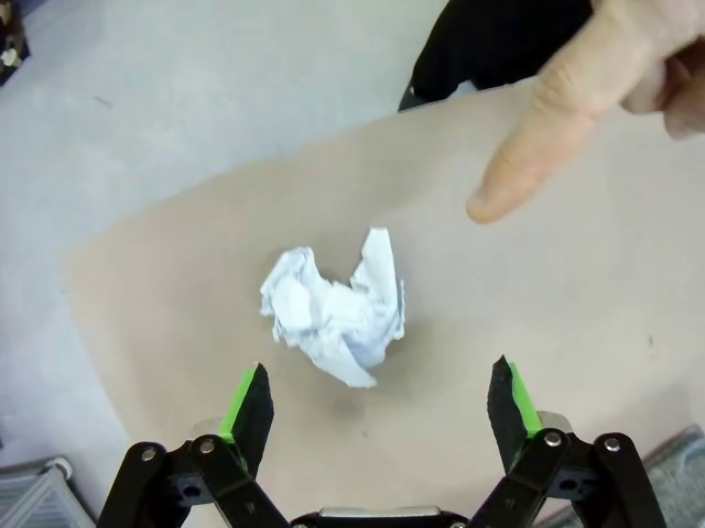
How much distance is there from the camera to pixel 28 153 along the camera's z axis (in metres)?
0.964

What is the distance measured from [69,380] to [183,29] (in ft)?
3.849

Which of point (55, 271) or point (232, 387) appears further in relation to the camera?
point (55, 271)

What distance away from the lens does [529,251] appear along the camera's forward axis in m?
0.192

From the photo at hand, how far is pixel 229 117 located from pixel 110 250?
0.969m

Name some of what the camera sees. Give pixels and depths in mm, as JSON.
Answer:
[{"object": "white paper wad", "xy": [336, 312], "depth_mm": 150}]

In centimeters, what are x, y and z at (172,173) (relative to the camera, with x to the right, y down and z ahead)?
(-51.5, -27.2, 101.8)

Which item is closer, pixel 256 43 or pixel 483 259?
pixel 483 259

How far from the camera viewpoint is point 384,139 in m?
0.180

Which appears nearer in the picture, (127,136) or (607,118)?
(607,118)

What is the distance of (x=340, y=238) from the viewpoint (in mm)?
184

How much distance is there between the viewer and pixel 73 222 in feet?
3.283

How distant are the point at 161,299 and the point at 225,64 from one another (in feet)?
3.503

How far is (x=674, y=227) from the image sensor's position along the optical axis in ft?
0.648

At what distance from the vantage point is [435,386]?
19.6 cm

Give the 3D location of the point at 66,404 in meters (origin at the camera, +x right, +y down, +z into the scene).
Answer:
(-0.978, 0.454, 1.043)

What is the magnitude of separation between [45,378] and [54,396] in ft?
0.221

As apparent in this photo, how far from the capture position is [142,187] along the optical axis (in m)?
1.015
